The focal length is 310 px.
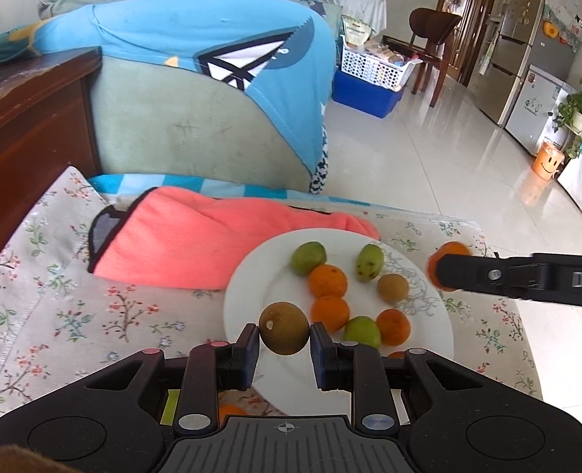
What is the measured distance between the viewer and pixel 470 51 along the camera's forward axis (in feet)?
11.120

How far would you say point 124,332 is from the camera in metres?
0.223

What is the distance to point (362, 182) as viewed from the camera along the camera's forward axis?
1095mm

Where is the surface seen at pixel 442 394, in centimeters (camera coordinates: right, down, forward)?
(3.8, 3.9, 6.4)

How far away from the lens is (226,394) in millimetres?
204

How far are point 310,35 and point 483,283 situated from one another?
29.8 centimetres

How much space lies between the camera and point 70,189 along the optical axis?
304 mm

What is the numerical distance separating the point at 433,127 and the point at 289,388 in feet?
6.527

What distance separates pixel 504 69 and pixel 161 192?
332.9 cm

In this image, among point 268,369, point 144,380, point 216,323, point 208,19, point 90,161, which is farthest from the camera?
point 90,161

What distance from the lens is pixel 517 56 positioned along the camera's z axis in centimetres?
198.0

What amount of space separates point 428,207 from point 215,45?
95.7 centimetres

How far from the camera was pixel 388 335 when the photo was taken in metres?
0.238

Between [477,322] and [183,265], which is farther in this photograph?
[477,322]

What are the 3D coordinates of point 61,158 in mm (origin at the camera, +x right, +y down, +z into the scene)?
(-283, -101, 304)

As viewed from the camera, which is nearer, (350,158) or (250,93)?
(250,93)

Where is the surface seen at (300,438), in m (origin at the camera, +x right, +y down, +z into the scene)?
(0.002, 0.039, 0.052)

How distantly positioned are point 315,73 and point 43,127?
12.50 inches

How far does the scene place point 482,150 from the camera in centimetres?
172.3

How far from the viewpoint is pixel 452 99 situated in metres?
2.656

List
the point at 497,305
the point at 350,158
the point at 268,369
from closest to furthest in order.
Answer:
the point at 268,369, the point at 497,305, the point at 350,158

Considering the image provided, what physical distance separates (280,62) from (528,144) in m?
2.710

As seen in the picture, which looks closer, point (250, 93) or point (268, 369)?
point (268, 369)
